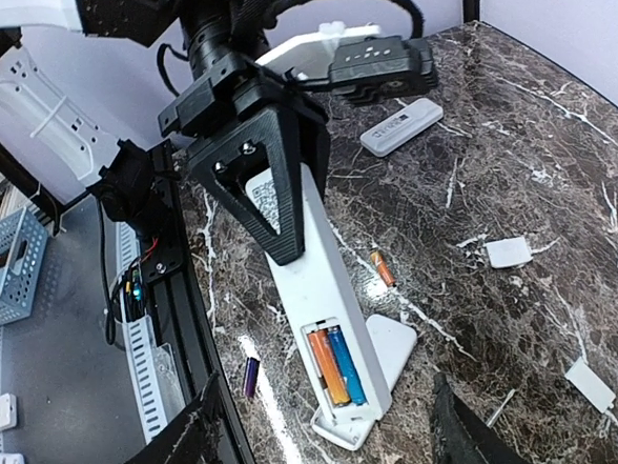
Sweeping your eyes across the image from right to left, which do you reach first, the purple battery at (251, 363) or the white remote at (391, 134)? The white remote.
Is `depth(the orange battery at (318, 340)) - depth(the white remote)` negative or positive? Negative.
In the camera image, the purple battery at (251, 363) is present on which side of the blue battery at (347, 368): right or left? Left.
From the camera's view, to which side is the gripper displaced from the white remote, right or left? Left.
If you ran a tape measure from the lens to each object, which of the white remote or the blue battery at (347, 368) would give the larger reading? The white remote.
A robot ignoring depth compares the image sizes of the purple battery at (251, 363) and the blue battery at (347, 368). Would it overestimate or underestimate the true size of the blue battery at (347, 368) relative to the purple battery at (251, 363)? Overestimate.
